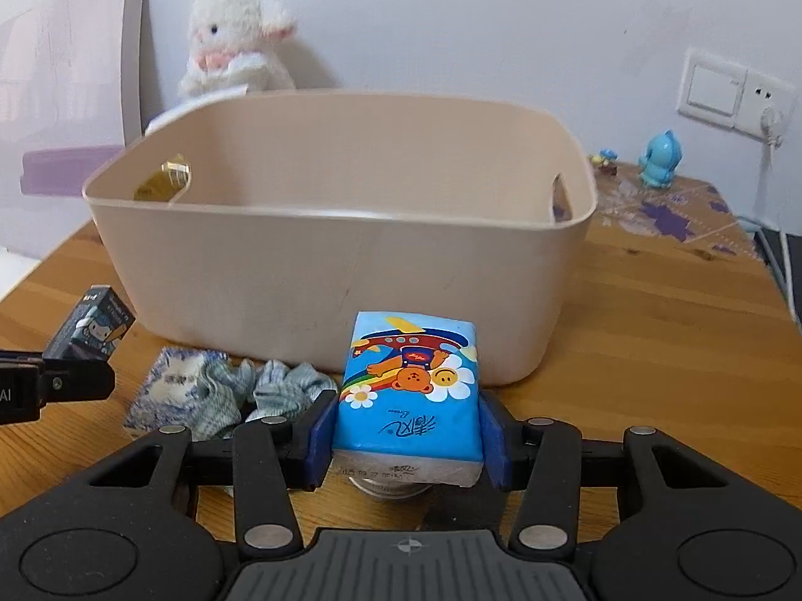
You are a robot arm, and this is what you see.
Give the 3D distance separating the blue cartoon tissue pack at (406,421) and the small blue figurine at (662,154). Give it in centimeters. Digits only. 52.3
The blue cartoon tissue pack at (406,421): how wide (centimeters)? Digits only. 3.9
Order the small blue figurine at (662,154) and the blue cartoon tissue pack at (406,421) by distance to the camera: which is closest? blue cartoon tissue pack
